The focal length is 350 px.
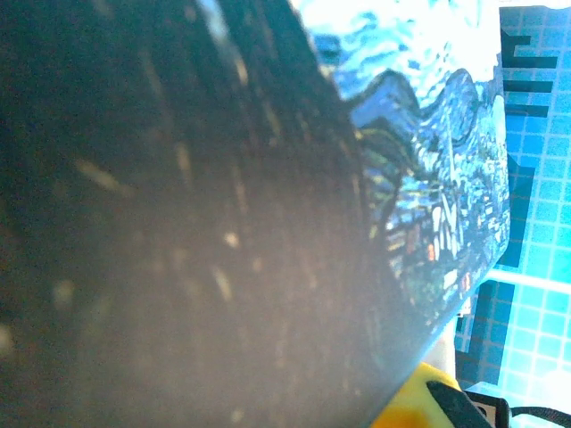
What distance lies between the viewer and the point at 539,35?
1.981 feet

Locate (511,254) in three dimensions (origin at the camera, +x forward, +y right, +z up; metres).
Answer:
(0.592, 0.389, -0.071)

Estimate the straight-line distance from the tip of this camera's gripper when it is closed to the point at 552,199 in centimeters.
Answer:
66.3

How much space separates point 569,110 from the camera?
58.1cm

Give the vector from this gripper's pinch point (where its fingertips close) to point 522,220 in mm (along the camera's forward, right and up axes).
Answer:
(497, 406, 22)

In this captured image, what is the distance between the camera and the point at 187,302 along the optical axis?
3.9cm

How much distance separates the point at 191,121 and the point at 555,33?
2.600 feet

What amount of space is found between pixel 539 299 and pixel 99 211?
71.1 cm

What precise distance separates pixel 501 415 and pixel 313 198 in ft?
0.55

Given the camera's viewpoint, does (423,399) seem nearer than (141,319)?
No

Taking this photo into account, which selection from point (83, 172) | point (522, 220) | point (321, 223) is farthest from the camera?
point (522, 220)

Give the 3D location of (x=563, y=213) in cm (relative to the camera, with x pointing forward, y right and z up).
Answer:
(57.2, 46.3, 0.0)

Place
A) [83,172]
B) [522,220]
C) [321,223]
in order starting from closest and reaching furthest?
[83,172] → [321,223] → [522,220]

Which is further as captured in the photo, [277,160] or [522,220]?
[522,220]

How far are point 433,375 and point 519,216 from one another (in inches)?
25.64

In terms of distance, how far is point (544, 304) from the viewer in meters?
0.57

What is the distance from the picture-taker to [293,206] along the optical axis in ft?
0.16

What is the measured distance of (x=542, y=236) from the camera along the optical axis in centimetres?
57.9

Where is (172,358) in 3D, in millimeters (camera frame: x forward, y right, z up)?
(38, -12, -16)

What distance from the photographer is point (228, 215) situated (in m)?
0.04

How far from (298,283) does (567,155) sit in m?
0.71

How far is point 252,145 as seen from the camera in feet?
0.15

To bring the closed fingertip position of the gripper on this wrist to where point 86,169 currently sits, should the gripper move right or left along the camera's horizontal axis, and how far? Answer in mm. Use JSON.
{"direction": "left", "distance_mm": 20}

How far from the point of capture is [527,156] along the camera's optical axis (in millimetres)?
596

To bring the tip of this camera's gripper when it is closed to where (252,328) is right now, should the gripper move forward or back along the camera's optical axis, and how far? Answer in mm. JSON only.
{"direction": "back", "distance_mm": 49}

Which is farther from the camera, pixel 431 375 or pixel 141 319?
pixel 431 375

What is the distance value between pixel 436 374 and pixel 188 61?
6.6 centimetres
